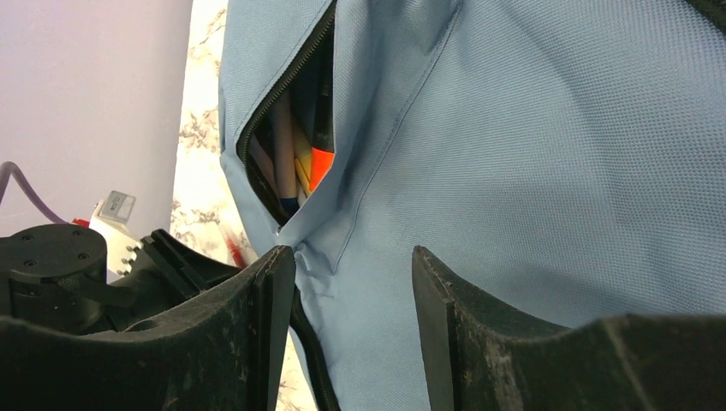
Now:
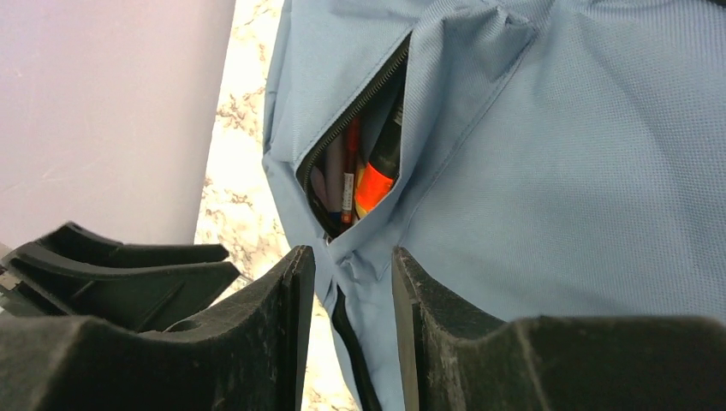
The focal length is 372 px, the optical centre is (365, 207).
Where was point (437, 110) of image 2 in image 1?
[373, 85]
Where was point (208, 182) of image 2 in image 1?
[176, 205]
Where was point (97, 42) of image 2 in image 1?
[49, 68]
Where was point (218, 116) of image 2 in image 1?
[181, 137]
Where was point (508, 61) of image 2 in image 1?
[436, 27]
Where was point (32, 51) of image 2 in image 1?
out of view
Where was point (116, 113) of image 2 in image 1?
[72, 140]
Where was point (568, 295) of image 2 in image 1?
[518, 255]
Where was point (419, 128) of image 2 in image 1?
[355, 103]
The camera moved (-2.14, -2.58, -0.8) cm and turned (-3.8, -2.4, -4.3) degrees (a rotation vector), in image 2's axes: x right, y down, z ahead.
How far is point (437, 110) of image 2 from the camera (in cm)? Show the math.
Match in image 1: (373, 85)
Lens distortion: small
With the camera's turn undone = (373, 85) rotated by (3.8, 2.4, 4.3) degrees = (399, 58)
Parallax in y = 58 − 110 = -52 px
Pixels from centre = 58 − 207 = -149 px
Depth = (focal length × move down − pixels from centre × move ahead) / parallax = (372 × (-2.58) − (-149) × (-0.8)) / (-52) = (-959.76 − 119.2) / (-52) = -1078.96 / (-52) = 20.7 cm
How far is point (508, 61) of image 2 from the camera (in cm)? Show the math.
Match in image 1: (436, 27)
Lens distortion: small
With the camera's turn undone = (436, 27) rotated by (3.8, 2.4, 4.3) degrees = (470, 0)
Parallax in y = 0 − 61 = -61 px
Pixels from centre = 0 − 207 = -207 px
Depth = (focal length × move down − pixels from centre × move ahead) / parallax = (372 × (-2.58) − (-207) × (-0.8)) / (-61) = (-959.76 − 165.6) / (-61) = -1125.36 / (-61) = 18.4 cm
